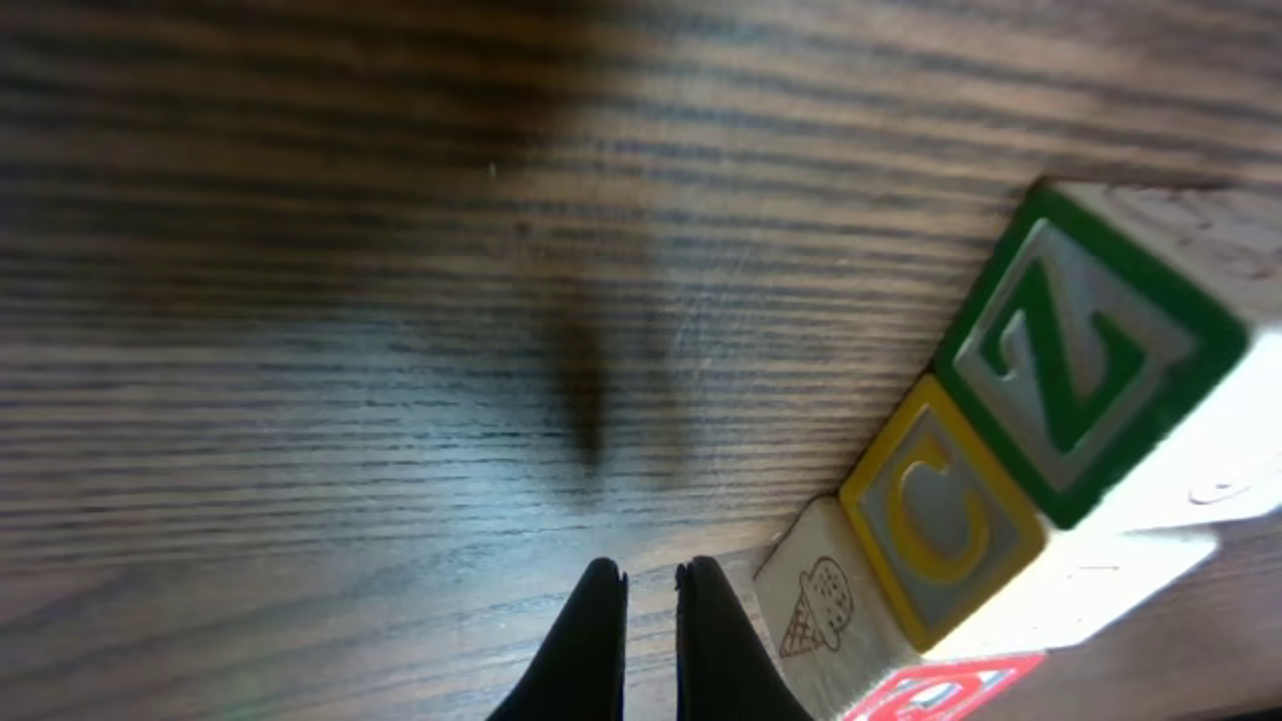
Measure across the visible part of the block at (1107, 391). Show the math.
Real size ~ 3.8 cm
Endpoints: (1107, 187), (1107, 529)
Size in the image = 529 - 187 = 342 px
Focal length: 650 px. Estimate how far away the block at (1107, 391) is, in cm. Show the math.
Distance = focal length * real size / size in the image = 650 * 3.8 / 342 = 7.2 cm
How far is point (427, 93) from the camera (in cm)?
5.6
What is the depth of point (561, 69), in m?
0.057
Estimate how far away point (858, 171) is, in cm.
7.0
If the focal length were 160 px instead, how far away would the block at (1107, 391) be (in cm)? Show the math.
Distance = focal length * real size / size in the image = 160 * 3.8 / 342 = 1.8 cm
